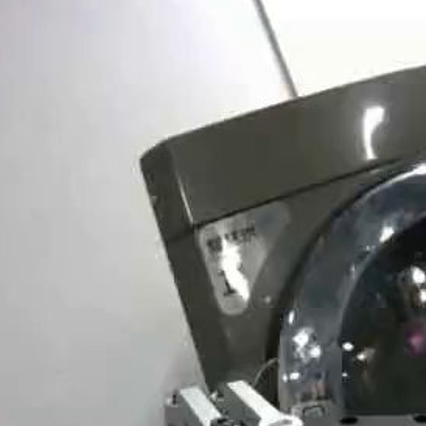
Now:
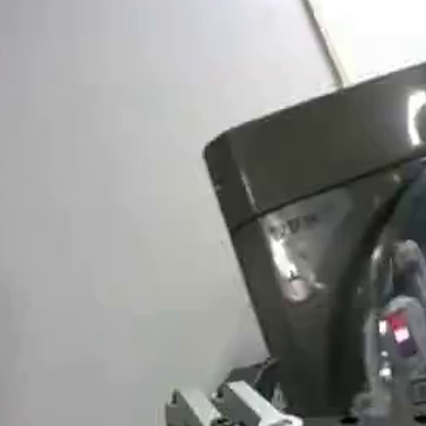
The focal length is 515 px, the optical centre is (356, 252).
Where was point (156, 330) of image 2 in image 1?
[95, 341]
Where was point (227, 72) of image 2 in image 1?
[180, 77]
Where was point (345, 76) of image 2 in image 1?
[301, 87]
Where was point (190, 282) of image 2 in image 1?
[134, 291]
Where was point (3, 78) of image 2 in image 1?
out of view
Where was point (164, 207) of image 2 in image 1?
[108, 213]
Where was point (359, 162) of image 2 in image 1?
[301, 175]
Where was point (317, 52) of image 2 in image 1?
[273, 61]
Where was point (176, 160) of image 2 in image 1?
[123, 166]
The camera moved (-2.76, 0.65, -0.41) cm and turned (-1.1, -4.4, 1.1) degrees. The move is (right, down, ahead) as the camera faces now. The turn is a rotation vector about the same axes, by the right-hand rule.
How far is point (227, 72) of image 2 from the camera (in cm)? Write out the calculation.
Match in image 1: (180, 77)
Lens distortion: small
Without the rotation = (180, 77) rotated by (1.1, 4.4, -1.1) degrees = (219, 73)
Disparity in x = 219 - 227 = -8 px, too small to triangulate
Depth by eye ≈ 166.4 cm
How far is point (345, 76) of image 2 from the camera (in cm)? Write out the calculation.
Match in image 1: (301, 87)
Lens distortion: small
Without the rotation = (301, 87) rotated by (1.1, 4.4, -1.1) degrees = (337, 78)
Disparity in x = 337 - 345 = -8 px, too small to triangulate
Depth by eye ≈ 173.1 cm
